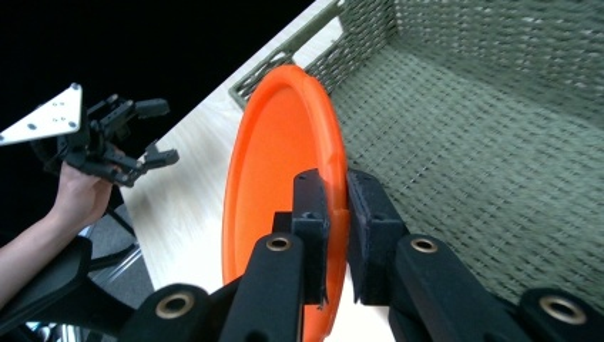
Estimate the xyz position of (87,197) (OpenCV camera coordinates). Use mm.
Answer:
(-292, 36, 420)

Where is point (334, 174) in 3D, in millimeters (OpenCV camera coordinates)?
(10, 1, 97)

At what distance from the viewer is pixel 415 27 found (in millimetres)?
426

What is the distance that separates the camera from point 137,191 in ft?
1.778

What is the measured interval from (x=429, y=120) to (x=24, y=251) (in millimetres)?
562

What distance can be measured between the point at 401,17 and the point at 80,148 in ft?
1.487

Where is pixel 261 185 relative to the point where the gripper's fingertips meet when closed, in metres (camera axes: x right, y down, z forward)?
(-0.038, 0.004, 0.113)

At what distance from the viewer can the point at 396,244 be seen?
0.241ft

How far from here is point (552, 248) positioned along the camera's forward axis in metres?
0.258

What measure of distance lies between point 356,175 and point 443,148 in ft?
0.924

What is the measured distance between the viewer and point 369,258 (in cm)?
7.4

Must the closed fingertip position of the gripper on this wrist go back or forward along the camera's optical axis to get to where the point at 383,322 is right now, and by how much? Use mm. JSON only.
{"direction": "forward", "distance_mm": 171}

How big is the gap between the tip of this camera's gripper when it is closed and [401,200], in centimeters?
24.3

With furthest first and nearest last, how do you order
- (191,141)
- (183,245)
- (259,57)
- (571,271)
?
(259,57) > (191,141) > (183,245) > (571,271)

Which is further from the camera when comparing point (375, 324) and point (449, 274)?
point (375, 324)

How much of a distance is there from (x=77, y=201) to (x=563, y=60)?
58.8cm

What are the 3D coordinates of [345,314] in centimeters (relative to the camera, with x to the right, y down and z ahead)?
(4.3, 14.0, 30.1)

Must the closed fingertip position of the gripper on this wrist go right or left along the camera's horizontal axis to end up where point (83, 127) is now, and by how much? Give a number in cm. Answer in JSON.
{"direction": "left", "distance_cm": 26.2}

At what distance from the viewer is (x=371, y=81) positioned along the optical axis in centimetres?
43.7

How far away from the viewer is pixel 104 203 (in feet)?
1.546

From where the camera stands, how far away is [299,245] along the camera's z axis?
7.0 cm

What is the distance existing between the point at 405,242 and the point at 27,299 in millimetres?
569

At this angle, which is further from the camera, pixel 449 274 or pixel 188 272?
pixel 188 272

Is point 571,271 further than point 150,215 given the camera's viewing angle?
No

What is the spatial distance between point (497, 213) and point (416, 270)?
28.0 cm

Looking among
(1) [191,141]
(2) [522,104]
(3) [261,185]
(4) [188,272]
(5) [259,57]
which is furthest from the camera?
(5) [259,57]

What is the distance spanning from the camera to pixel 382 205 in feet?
0.261
